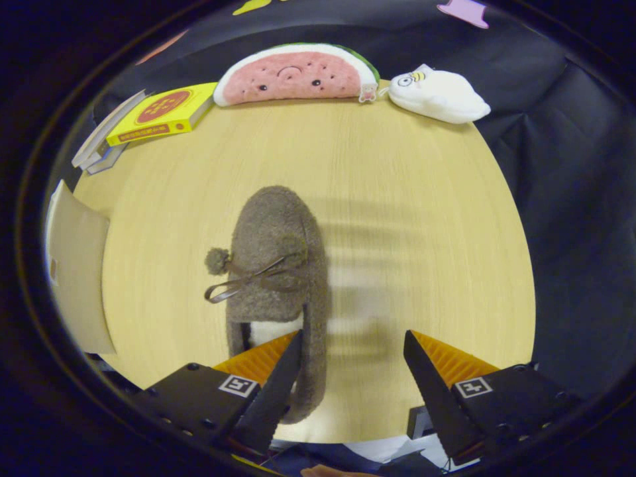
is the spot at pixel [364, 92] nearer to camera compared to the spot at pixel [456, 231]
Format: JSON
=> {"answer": false}
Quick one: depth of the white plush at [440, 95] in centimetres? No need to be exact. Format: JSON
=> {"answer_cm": 23}
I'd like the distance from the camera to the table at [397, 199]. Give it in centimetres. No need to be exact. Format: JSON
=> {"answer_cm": 24}
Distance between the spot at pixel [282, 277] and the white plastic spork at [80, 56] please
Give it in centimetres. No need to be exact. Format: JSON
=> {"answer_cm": null}
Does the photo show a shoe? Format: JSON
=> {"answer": true}
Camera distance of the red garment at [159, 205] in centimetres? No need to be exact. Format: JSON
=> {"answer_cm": null}
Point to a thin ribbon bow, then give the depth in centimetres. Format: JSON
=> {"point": [245, 282], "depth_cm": 15}
